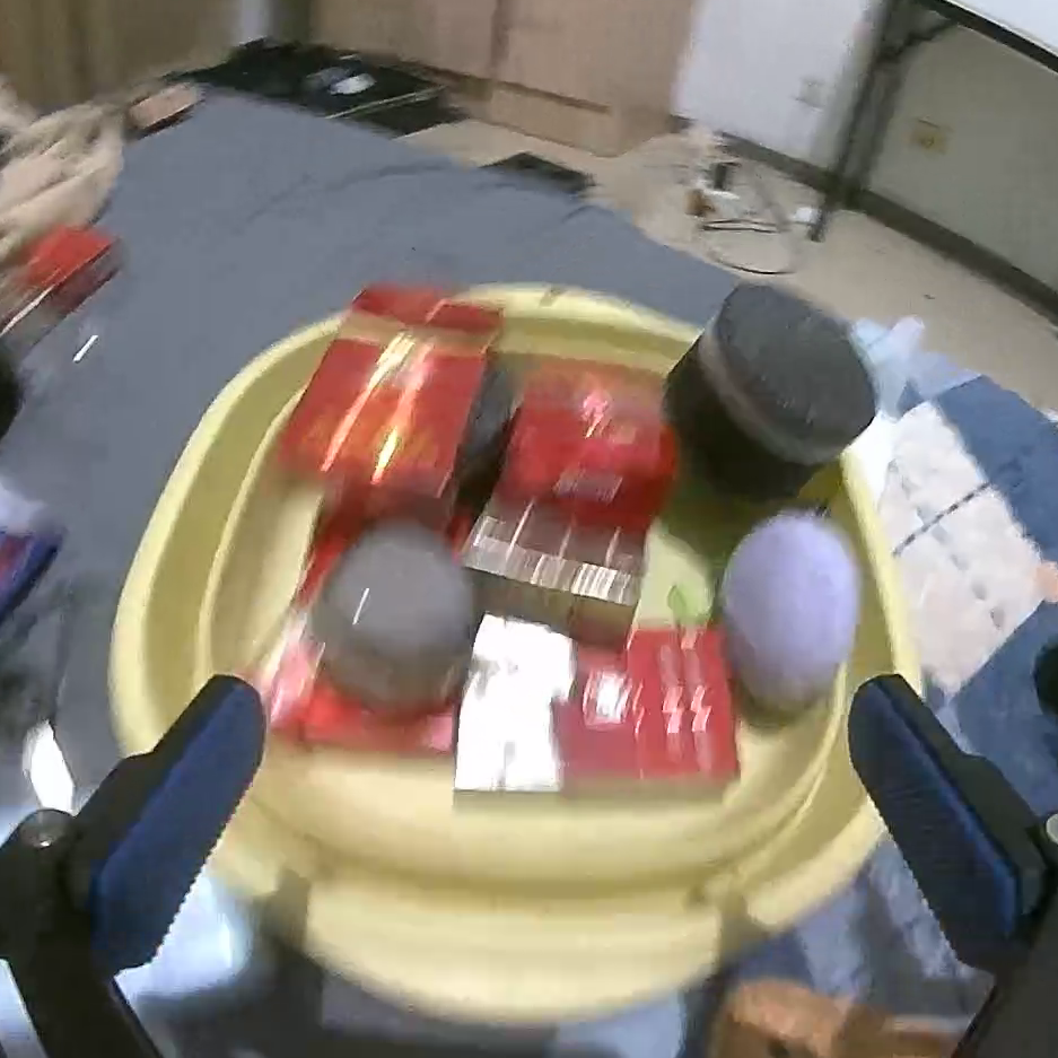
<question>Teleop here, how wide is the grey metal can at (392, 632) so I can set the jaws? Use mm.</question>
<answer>44 mm</answer>
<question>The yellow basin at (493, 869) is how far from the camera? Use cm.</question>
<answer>16.3 cm</answer>
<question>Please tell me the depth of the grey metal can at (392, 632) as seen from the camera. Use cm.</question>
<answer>17.1 cm</answer>
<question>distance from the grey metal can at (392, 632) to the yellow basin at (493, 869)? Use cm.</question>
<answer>6.9 cm</answer>
